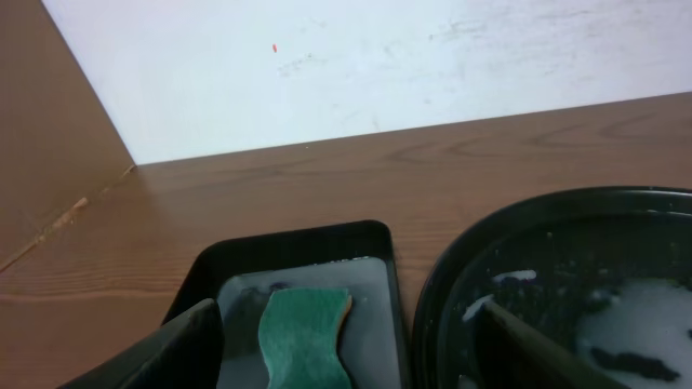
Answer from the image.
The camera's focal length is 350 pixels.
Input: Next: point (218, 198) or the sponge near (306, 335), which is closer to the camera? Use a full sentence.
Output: Looking at point (218, 198) and the sponge near (306, 335), the camera sits closer to the sponge near (306, 335).
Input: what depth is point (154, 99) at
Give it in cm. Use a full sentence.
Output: Point (154, 99) lies at roughly 62 cm from the camera.
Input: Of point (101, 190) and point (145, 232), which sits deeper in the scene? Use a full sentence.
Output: Out of point (101, 190) and point (145, 232), the one further from the camera is point (101, 190).
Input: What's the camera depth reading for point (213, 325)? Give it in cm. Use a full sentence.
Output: From the viewpoint of this photo, point (213, 325) is 9 cm away.
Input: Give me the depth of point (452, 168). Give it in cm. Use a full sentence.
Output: From the lens, point (452, 168) is about 47 cm away.
